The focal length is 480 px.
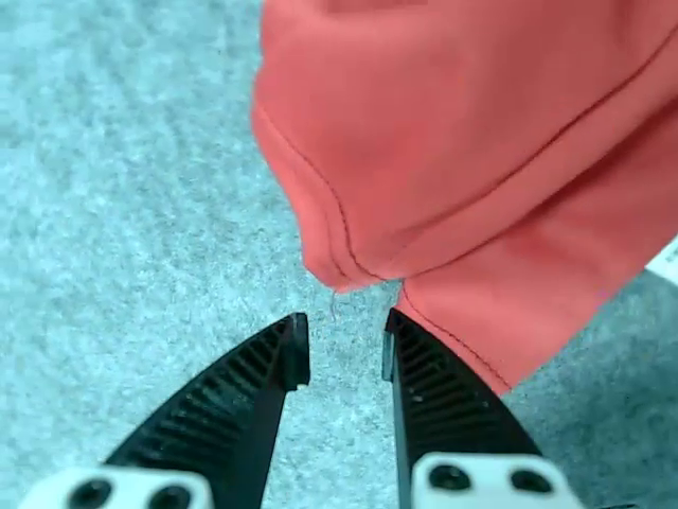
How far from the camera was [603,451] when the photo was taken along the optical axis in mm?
176

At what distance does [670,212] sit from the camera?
152 mm

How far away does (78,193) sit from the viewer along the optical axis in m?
0.182

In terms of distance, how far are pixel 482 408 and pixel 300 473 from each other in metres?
0.133

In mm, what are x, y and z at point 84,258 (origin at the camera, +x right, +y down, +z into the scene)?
(-94, 3, 190)

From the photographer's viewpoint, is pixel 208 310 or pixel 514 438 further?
pixel 208 310

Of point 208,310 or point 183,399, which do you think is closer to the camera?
point 183,399

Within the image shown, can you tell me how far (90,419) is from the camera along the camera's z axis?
8.33 inches

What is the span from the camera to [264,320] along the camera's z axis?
18.4 cm

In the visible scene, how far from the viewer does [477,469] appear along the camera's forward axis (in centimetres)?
7.6

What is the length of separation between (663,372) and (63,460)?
0.247 meters

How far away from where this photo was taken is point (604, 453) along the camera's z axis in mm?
176

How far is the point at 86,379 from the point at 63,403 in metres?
0.019

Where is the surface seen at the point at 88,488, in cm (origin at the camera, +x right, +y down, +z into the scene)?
(-3.6, 3.7, 7.4)

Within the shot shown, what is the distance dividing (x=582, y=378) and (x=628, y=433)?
2.7 cm

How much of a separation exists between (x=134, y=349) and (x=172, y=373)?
18 millimetres

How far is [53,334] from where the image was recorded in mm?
202

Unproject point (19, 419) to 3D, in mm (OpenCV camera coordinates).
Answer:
(-138, 77, 218)

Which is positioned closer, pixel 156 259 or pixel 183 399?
pixel 183 399

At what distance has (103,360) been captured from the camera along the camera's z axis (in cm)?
20.2

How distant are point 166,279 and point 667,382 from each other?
18.4cm
